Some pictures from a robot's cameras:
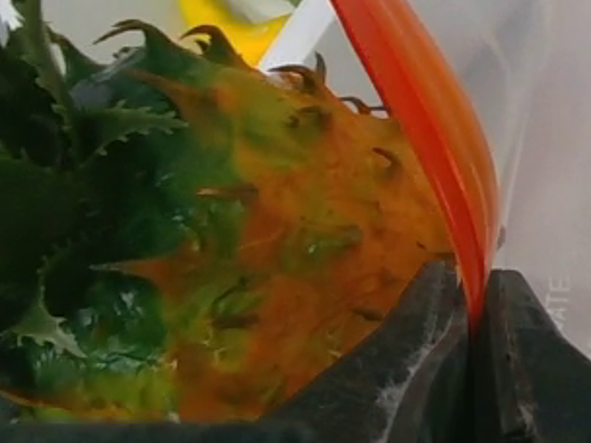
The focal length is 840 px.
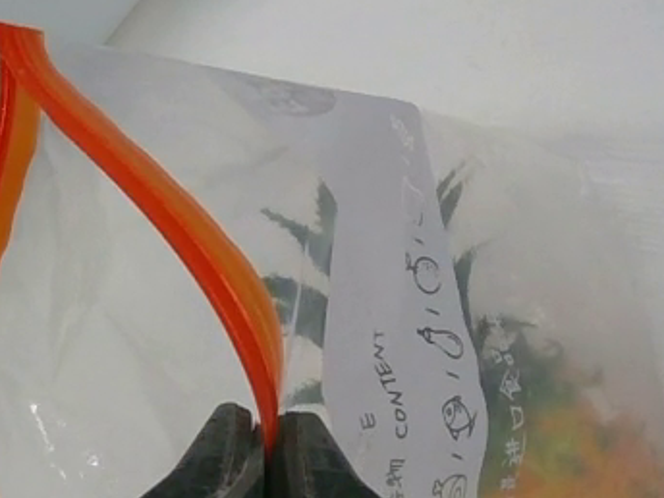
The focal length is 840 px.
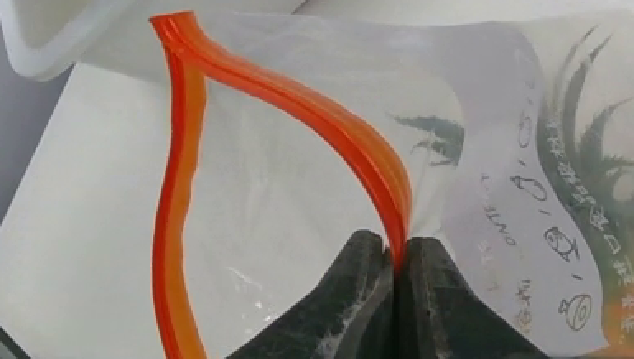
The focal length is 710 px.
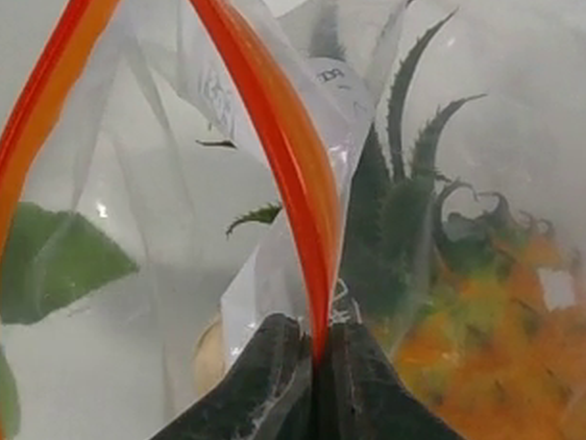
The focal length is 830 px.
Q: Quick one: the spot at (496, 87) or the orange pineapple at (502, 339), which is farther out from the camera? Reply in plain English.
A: The spot at (496, 87) is more distant.
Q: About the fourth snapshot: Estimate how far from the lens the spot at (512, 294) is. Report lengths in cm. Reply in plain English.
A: 32.4 cm, roughly.
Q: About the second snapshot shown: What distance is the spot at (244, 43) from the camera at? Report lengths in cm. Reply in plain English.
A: It's about 48.8 cm away.
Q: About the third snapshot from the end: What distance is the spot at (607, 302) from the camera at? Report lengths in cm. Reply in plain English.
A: The depth is 36.6 cm.
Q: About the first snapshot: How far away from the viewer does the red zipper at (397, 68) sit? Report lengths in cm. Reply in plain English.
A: The camera is 14.2 cm from the red zipper at (397, 68).
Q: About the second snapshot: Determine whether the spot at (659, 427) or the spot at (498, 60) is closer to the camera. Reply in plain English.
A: The spot at (659, 427), I think.
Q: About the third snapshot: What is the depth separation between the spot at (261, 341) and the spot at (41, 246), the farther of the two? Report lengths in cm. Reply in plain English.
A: Around 58.6 cm, I think.
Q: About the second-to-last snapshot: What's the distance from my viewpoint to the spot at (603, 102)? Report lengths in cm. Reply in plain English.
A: It's roughly 36.8 cm from the lens.
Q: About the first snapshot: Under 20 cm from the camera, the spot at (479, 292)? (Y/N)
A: Y.
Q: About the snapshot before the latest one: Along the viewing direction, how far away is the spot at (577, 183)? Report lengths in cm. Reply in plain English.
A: Looks like 35.7 cm.
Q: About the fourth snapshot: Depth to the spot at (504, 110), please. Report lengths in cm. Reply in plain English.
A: Approximately 36.3 cm.
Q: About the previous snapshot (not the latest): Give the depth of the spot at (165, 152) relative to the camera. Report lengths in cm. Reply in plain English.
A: Close to 60.3 cm.
